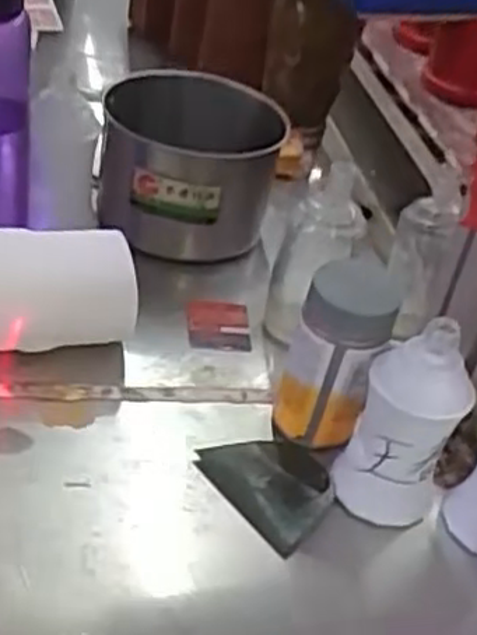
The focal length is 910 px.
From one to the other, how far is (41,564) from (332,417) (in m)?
0.194

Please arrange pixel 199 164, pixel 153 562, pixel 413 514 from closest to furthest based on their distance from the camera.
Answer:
pixel 153 562
pixel 413 514
pixel 199 164

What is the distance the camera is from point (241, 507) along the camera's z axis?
503 millimetres

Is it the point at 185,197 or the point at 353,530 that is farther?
the point at 185,197

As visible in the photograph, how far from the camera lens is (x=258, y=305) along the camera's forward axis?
2.153ft

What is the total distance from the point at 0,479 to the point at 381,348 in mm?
220

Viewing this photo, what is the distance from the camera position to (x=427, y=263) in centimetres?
61.7

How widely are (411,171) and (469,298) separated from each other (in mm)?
338

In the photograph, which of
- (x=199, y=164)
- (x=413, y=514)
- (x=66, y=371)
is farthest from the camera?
(x=199, y=164)

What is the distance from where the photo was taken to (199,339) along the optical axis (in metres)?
0.628

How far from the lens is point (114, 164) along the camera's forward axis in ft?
2.231

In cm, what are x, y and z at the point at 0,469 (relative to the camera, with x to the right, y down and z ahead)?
(-13.2, 8.5, 49.4)

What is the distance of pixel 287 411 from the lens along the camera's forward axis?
551 mm

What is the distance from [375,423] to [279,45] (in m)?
0.449

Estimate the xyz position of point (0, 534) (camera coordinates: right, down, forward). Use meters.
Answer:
(-0.123, 0.113, 0.456)

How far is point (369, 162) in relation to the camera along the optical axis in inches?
35.22

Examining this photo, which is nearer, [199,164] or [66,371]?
[66,371]

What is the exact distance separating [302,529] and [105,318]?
0.636ft

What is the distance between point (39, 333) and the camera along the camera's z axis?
1.859 feet

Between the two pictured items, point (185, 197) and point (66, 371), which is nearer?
point (66, 371)

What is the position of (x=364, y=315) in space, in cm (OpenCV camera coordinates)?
(6.8, 0.0, 49.7)

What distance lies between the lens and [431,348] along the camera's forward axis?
1.531ft

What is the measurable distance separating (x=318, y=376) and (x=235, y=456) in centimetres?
6.8
